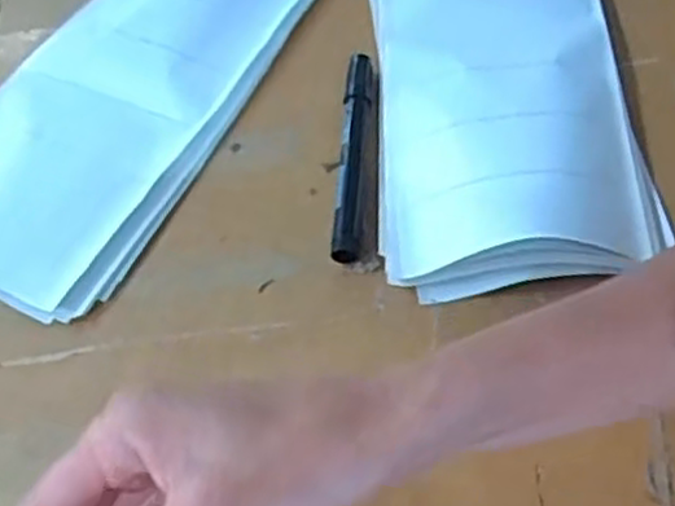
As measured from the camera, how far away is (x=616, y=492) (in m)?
0.377

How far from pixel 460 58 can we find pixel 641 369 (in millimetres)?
241

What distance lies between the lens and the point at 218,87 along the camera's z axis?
1.742ft

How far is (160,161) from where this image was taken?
19.97 inches

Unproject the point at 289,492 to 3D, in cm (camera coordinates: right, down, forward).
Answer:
(-1.4, 7.0, 27.9)

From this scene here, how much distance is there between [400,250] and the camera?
0.444 m

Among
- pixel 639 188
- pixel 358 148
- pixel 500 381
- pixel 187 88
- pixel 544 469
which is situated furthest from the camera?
pixel 187 88

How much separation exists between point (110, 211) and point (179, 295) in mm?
68

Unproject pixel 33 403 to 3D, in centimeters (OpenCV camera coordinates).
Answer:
(-13.8, 6.7, 43.8)

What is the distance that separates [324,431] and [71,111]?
1.031 ft

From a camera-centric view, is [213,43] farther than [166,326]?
Yes

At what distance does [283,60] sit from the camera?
561 millimetres

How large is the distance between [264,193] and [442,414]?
22.3 centimetres

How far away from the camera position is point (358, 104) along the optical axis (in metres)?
0.498

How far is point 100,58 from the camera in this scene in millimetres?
546

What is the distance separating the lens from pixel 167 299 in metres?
0.461

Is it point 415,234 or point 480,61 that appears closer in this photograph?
point 415,234

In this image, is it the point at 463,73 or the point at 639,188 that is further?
the point at 463,73

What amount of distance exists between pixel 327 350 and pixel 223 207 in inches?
4.22

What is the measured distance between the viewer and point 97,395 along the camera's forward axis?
435mm

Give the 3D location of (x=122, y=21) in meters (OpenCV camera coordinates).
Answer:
(-0.132, -0.143, 0.560)

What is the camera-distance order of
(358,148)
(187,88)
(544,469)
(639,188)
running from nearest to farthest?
(544,469)
(639,188)
(358,148)
(187,88)

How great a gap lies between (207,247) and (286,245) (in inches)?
1.61
